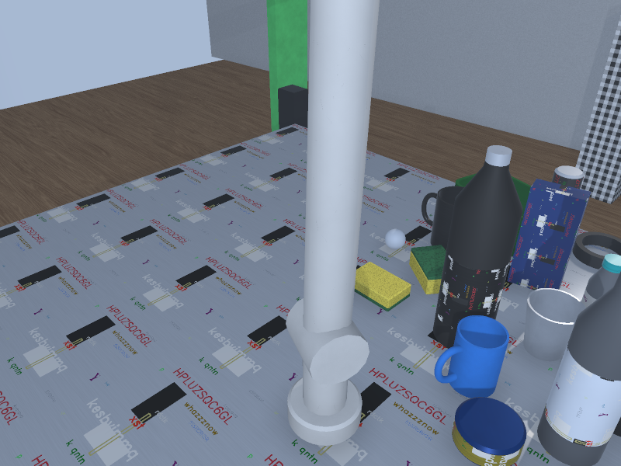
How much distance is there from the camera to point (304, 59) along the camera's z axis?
281.5 centimetres

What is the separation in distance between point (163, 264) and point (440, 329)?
0.515m

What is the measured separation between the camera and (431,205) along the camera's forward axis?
1179mm

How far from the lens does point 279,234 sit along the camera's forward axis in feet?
3.523

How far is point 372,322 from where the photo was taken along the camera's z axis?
0.852 metres

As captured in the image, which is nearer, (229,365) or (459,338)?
(459,338)

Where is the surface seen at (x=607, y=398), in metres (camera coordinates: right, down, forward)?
(0.321, 0.178, 0.570)

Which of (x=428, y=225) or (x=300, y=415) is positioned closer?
(x=300, y=415)

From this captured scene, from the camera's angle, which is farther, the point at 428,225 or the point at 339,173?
the point at 428,225

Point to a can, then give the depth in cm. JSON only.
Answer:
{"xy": [488, 432], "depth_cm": 63.6}

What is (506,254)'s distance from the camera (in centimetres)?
70.6

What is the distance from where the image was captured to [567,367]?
0.594 metres

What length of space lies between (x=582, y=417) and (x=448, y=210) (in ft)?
1.492

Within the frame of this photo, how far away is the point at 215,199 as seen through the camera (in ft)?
3.940

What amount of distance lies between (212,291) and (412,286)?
351 mm

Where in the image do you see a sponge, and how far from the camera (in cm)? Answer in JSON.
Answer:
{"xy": [428, 266], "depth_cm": 91.7}

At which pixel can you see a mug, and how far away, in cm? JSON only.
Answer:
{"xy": [473, 360], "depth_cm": 69.0}

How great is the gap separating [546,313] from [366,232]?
1.276 feet

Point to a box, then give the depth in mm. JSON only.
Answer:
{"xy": [547, 234], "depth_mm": 864}

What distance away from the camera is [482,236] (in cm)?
68.6

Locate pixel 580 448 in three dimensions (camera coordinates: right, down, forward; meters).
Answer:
(0.316, 0.253, 0.619)
